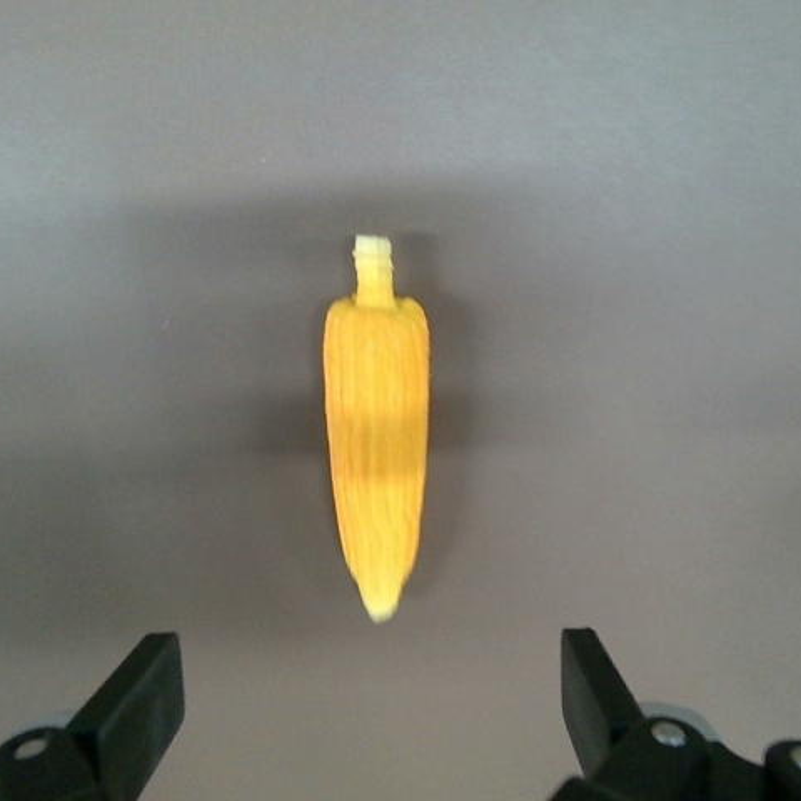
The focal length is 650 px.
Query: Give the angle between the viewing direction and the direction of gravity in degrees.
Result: 20
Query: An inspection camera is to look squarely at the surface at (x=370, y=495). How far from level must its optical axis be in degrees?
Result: 85
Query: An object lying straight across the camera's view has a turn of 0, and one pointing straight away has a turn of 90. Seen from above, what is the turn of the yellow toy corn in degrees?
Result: 89
